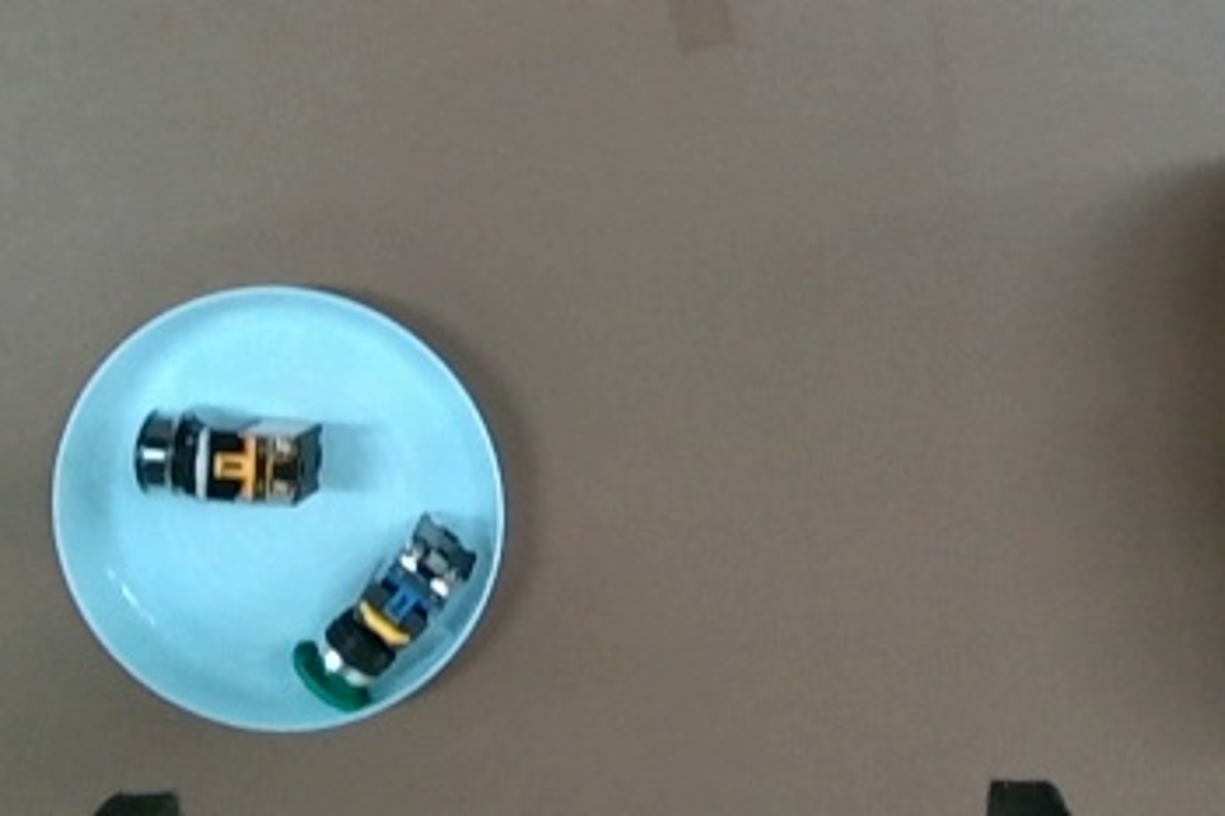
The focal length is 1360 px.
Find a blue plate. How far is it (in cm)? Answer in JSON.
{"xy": [197, 597], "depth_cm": 57.4}
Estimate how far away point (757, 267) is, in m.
0.56
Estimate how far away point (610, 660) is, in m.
0.58
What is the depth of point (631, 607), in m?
0.57
